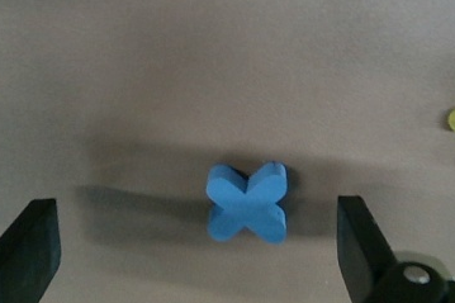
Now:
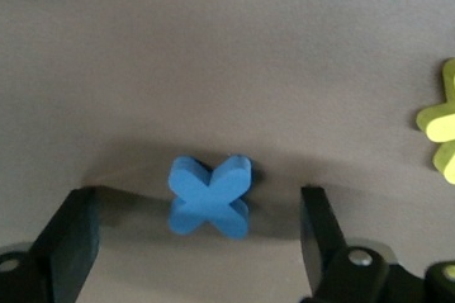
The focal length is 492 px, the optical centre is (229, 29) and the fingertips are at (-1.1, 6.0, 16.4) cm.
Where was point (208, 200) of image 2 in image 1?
[246, 207]
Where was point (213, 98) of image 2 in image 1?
[246, 107]
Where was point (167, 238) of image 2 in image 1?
[207, 245]
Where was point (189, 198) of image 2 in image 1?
[227, 205]
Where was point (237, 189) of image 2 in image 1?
[274, 195]
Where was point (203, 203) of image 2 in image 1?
[241, 210]
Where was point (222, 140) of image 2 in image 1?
[256, 147]
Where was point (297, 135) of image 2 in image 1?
[330, 139]
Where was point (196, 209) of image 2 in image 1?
[235, 216]
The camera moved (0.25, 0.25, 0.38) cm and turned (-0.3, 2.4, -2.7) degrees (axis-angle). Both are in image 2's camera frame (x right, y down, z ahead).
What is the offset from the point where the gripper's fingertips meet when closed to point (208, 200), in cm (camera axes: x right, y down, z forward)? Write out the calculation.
In image 1: (246, 207)
Lens distortion: small
Without the rotation = (246, 207) rotated by (0.3, -2.4, 2.7) degrees = (217, 204)
Parallax in x = 217 - 208 = 9 px, too small to triangulate
Estimated depth ≈ 14.5 cm
Right of the camera = (x - centre x) * depth / focal length = (208 - 229) * 14.5 / 492 = -0.6 cm
Down from the camera = (y - centre y) * depth / focal length = (200 - 29) * 14.5 / 492 = 5.0 cm
From the fingertips = (right, down, depth) - fingertips = (-0.6, 5.0, 14.5) - (-1.1, 6.0, 16.4) = (0.5, -1.0, -1.9) cm
Between the fingers? maybe
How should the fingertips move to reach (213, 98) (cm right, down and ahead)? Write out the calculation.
In image 1: (246, 107)
Lens distortion: small
Without the rotation = (246, 107) rotated by (0.3, -2.4, 2.7) degrees = (222, 105)
Parallax in x = 222 - 213 = 9 px, too small to triangulate
Estimated depth ≈ 14.4 cm
Right of the camera = (x - centre x) * depth / focal length = (213 - 229) * 14.4 / 492 = -0.5 cm
Down from the camera = (y - centre y) * depth / focal length = (98 - 29) * 14.4 / 492 = 2.0 cm
From the fingertips = (right, down, depth) - fingertips = (-0.5, 2.0, 14.4) - (-1.1, 6.0, 16.4) = (0.6, -4.0, -2.0) cm
Between the fingers? no
